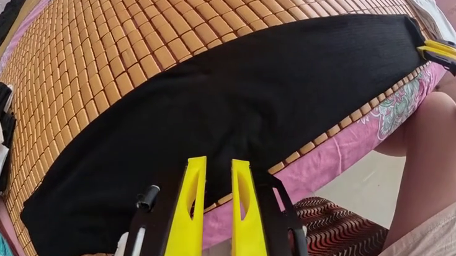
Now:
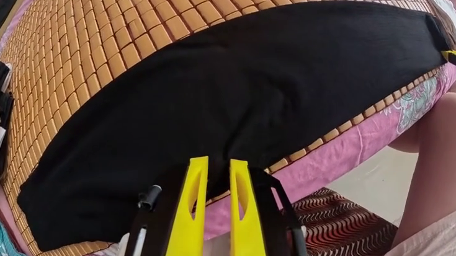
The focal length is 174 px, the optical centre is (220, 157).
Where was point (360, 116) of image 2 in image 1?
[336, 128]
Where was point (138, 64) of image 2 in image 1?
[131, 92]
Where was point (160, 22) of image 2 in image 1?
[150, 52]
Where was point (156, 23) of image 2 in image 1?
[146, 54]
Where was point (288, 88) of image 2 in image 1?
[264, 108]
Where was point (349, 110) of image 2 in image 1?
[323, 123]
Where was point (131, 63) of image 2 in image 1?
[125, 91]
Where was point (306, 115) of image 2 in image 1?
[282, 132]
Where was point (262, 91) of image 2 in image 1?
[240, 113]
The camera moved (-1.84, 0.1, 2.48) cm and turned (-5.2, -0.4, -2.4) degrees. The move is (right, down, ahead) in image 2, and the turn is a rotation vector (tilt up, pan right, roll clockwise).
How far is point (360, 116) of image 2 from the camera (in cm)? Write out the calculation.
In image 1: (336, 128)
Lens distortion: too large to triangulate
Depth by eye ≈ 18.9 cm
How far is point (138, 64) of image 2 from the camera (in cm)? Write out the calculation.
In image 1: (131, 92)
Lens distortion: too large to triangulate
Depth by eye ≈ 19.7 cm
